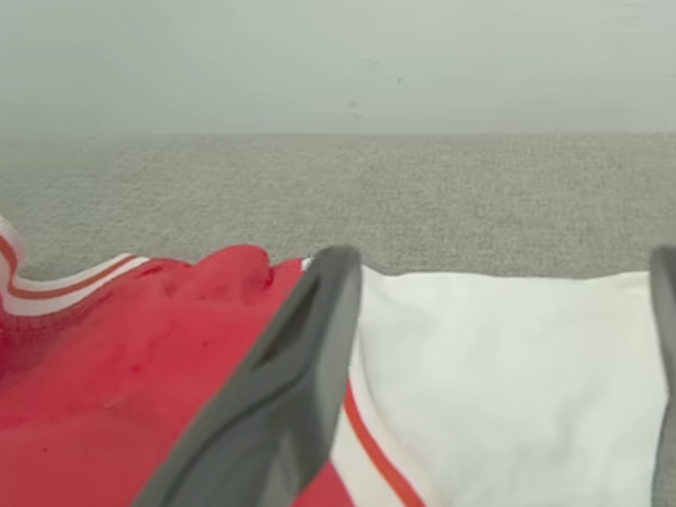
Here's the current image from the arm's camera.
### For the spot at 77,279 and the spot at 225,464, which is farther from the camera?
the spot at 77,279

### For the spot at 585,354 and the spot at 314,11, which is farther from the camera?
the spot at 314,11

### For the spot at 89,21 and the spot at 486,215, which is farther from the camera?
the spot at 89,21

### distance from camera to the spot at 128,426 in centimeters?
Maybe 20.5 centimetres.

### Using depth, how far is the spot at 585,354 from the spot at 89,21 in centimeters?
About 50.0 centimetres.

